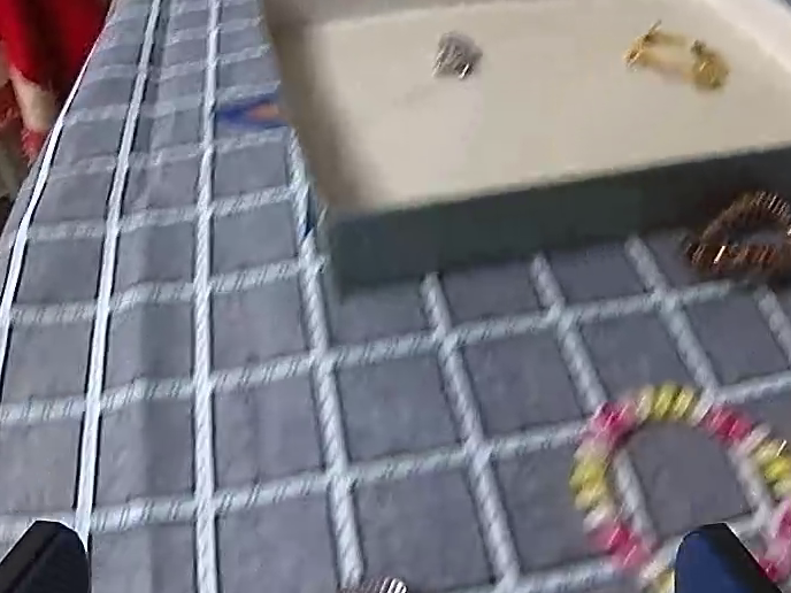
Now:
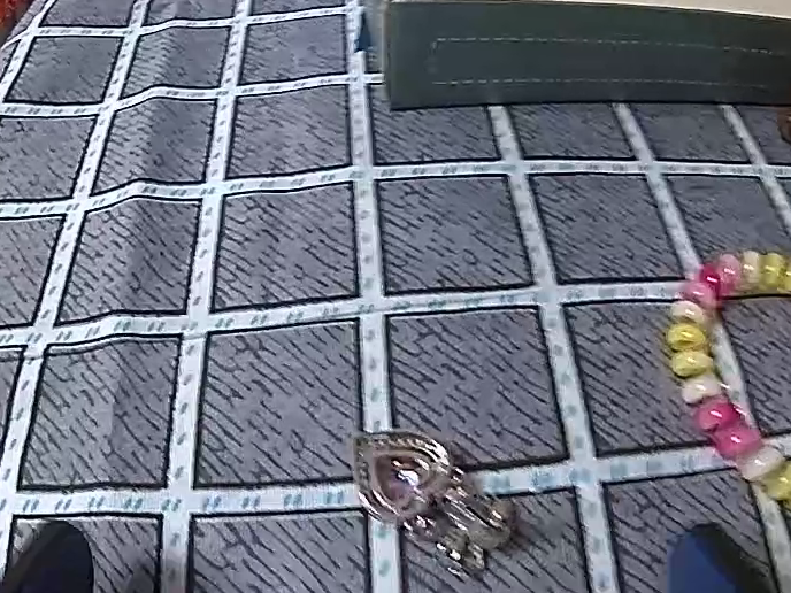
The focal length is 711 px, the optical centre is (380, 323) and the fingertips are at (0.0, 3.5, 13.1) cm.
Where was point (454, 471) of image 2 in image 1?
out of view
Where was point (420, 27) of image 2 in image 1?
[352, 234]
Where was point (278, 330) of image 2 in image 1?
[269, 503]
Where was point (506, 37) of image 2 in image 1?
[426, 229]
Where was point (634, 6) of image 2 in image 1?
[534, 185]
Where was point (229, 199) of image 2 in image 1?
[216, 393]
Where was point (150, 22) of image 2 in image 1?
[125, 215]
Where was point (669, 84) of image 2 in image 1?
[576, 233]
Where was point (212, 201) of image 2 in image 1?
[202, 396]
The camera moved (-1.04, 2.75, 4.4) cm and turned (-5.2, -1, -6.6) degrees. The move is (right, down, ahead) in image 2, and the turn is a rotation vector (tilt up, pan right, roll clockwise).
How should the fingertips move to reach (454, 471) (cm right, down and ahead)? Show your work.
Match in image 1: out of view, so can't triangulate
Depth ~ 13.1 cm
Right of the camera = (x - centre x) * depth / focal length = (454 - 380) * 13.1 / 711 = 1.4 cm
Down from the camera = (y - centre y) * depth / focal length = (471 - 323) * 13.1 / 711 = 2.7 cm
Offset = (right, down, depth) - fingertips = (1.4, 2.7, 13.1) - (0.0, 3.5, 13.1) = (1.4, -0.8, 0.0) cm
Would the fingertips close on that exact spot? yes
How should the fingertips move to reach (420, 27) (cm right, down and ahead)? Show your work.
Match in image 1: (352, 234)
Lens distortion: too large to triangulate
Depth ~ 17.1 cm
Right of the camera ~ 1.0 cm
Down from the camera ~ -7.6 cm
Offset = (right, down, depth) - fingertips = (1.0, -7.6, 17.1) - (0.0, 3.5, 13.1) = (1.0, -11.1, 4.0) cm
Would the fingertips close on that exact spot? no
